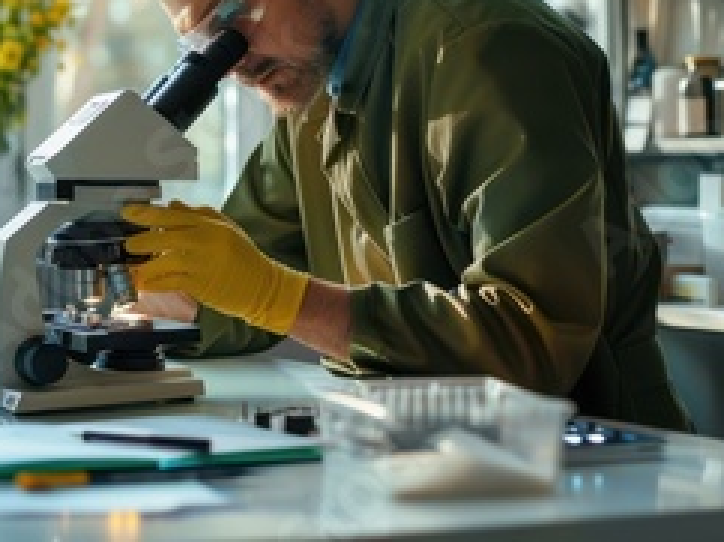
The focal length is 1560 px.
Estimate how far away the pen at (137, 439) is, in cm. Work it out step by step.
Edges: (81, 433), (211, 446)
Actual size parallel to the image plane ~ 11.2 cm
Size in pixels = sqrt((211 - 81)**2 + (446 - 433)**2) = 131 px
Depth = focal length * actual size / size in pixels = 1560 * 11.2 / 131 = 133.4 cm
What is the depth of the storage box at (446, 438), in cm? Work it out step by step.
Edges: (318, 423), (572, 416)
Actual size parallel to the image plane ~ 19.6 cm
Size in pixels = sqrt((572 - 318)**2 + (423 - 416)**2) = 254 px
Depth = focal length * actual size / size in pixels = 1560 * 19.6 / 254 = 120.4 cm
